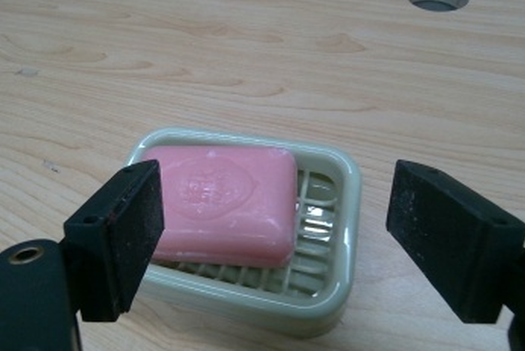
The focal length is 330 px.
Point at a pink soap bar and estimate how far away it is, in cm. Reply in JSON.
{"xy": [229, 184], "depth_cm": 14.6}
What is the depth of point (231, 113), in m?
0.234
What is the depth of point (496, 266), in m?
0.066
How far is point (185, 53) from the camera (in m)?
0.280
